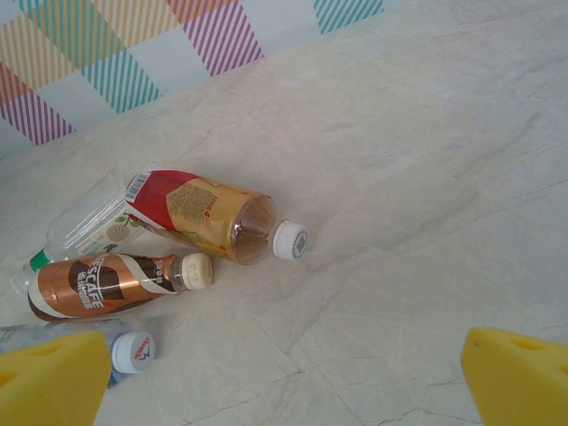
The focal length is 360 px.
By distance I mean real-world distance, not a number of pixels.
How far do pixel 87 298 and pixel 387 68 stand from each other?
0.39 m

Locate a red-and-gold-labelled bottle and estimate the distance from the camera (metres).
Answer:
(197, 213), 0.293 metres

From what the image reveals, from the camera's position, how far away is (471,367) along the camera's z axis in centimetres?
9.0

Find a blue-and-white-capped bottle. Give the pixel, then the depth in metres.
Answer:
(132, 350), 0.273 metres

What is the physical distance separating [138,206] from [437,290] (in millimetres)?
264

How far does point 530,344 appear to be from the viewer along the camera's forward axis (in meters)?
0.08

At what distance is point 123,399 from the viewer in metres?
0.30

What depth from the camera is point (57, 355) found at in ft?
0.25

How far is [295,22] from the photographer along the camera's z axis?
485 mm

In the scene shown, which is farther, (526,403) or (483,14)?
(483,14)

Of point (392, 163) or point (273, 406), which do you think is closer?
point (273, 406)

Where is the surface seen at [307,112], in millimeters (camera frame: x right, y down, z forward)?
(28, -117, 412)

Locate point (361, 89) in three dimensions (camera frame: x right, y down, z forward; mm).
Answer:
(87, -140, 402)

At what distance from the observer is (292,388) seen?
258 millimetres

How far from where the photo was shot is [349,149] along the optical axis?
0.36 m

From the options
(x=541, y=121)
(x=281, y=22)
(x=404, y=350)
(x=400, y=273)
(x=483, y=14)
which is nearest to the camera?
(x=404, y=350)

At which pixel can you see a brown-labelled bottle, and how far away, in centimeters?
(102, 284), 30.3 centimeters

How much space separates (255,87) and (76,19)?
0.25 meters

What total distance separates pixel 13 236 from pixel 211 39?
1.281 ft

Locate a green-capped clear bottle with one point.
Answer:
(80, 227)

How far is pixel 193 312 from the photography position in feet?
1.05
